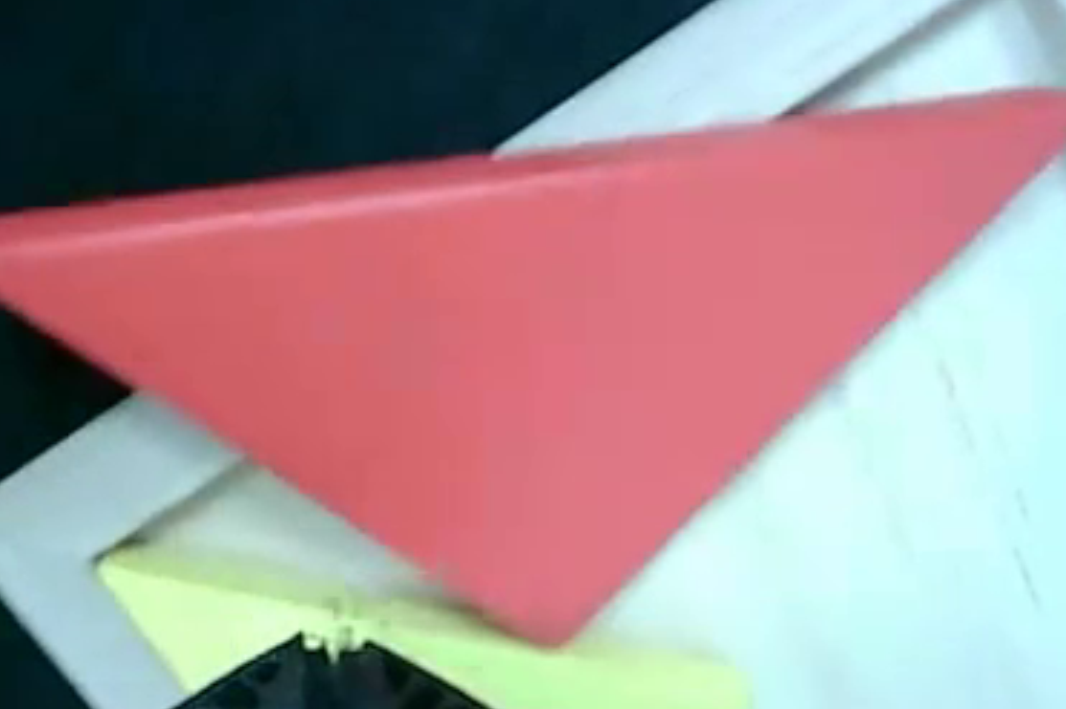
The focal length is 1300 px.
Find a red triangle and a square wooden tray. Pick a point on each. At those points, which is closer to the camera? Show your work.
Red triangle: pixel (495, 343), depth ≈ 11.7 cm
Square wooden tray: pixel (1012, 529), depth ≈ 13.8 cm
Comparison: 11.7 < 13.8
Answer: red triangle
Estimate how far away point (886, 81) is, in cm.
12.1
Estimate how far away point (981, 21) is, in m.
0.119
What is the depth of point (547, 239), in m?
0.113
